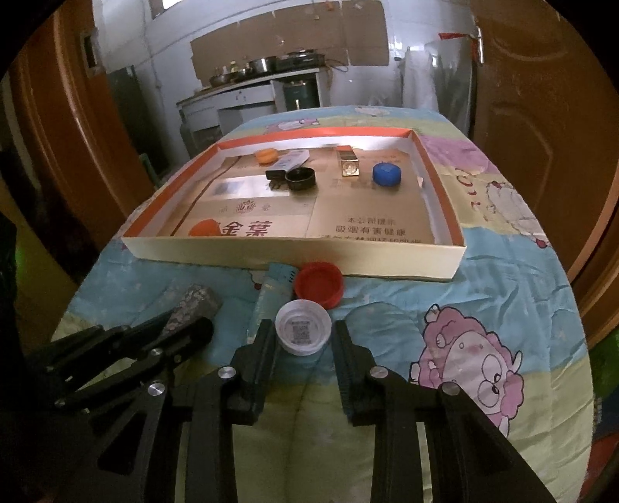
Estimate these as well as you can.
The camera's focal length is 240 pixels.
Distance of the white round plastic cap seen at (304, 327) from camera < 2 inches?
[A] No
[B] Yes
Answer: [A] No
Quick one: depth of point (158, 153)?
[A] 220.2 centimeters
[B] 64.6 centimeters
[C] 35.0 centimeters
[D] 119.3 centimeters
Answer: [A] 220.2 centimeters
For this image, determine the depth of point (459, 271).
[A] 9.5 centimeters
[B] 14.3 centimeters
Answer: [B] 14.3 centimeters
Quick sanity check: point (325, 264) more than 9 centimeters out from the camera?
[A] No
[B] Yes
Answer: [B] Yes
